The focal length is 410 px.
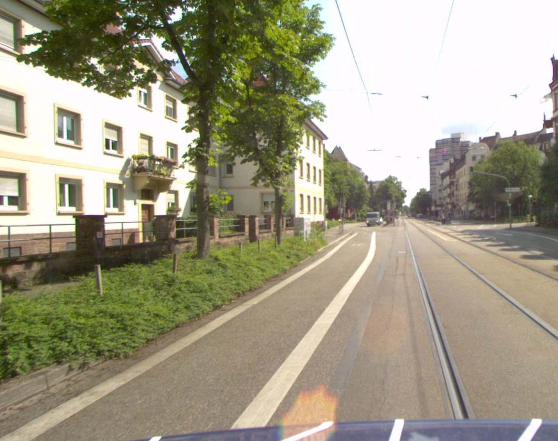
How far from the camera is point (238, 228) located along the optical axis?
23529 mm

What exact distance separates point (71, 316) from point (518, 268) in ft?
34.8

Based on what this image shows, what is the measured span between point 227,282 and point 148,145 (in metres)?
19.4

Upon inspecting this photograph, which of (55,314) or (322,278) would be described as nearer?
(55,314)

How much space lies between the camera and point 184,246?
17543 millimetres

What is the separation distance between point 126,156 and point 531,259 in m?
20.9

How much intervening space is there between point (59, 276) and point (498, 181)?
187 ft

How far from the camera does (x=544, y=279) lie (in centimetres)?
859

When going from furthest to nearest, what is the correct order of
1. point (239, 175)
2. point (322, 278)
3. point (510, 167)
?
point (510, 167) > point (239, 175) > point (322, 278)

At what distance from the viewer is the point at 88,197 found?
874 inches

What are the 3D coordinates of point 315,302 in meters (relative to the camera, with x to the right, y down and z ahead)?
(0.80, 1.62, 8.15)

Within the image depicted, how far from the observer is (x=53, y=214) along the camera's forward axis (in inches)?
804

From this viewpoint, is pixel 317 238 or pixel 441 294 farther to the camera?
pixel 317 238

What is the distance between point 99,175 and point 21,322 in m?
18.5

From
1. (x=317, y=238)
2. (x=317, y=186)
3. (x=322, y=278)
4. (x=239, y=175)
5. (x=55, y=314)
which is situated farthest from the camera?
(x=317, y=186)

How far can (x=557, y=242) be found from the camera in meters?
18.0

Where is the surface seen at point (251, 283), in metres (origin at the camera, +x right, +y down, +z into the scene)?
(-0.48, 1.46, 9.97)

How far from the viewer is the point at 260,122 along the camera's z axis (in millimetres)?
14062

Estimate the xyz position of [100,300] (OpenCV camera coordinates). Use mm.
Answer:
(-2299, 1117, 6660)

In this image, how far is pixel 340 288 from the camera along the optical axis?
9.43 metres

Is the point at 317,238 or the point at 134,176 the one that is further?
the point at 134,176

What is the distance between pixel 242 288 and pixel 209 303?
4.12 feet

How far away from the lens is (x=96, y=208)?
74.4ft
